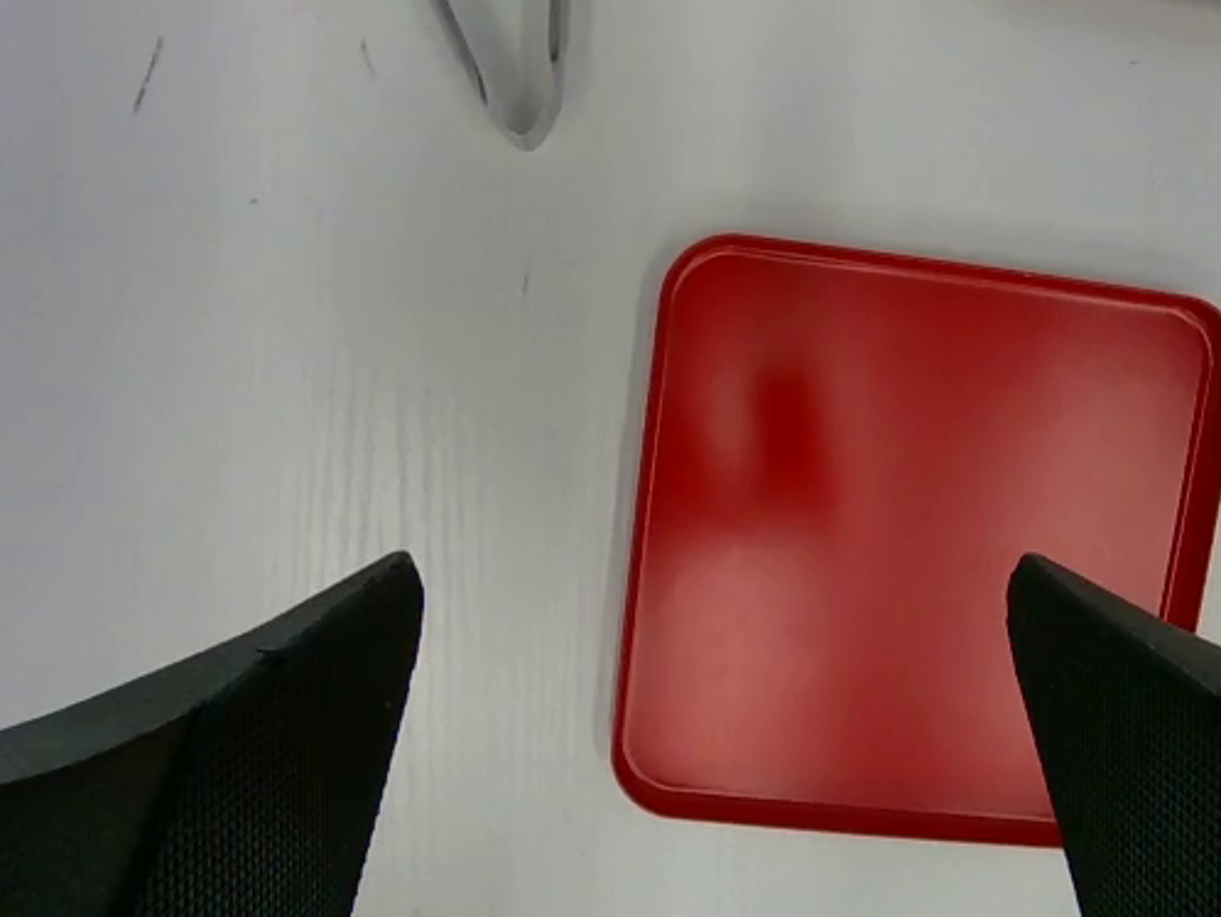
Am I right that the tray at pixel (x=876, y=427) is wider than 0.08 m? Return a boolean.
true
